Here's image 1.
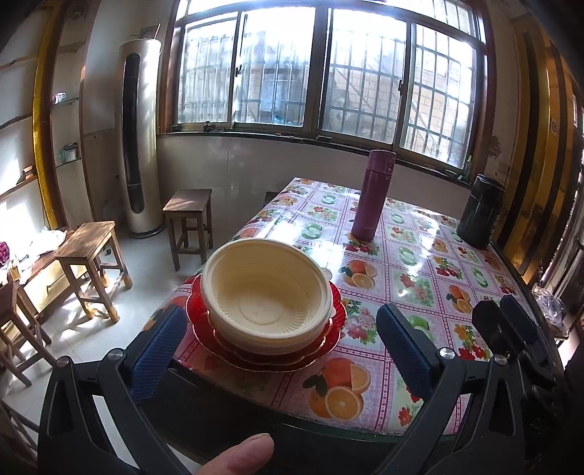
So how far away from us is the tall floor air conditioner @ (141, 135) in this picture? 54.1 in
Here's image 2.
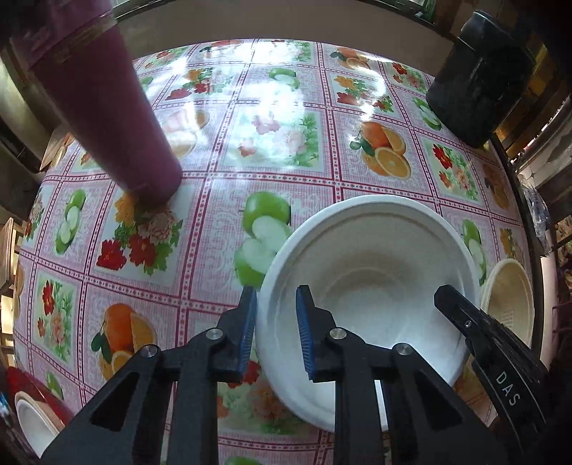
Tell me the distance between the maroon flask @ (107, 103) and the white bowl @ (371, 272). 8.7 in
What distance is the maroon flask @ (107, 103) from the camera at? 3.4 in
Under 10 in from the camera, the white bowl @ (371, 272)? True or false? True
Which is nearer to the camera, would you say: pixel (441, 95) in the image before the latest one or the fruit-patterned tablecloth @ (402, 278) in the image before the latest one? The fruit-patterned tablecloth @ (402, 278) in the image before the latest one
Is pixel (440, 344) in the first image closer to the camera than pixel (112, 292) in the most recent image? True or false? False
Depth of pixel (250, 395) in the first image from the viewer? 8.1 in
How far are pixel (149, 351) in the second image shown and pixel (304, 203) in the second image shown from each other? 6.5 in
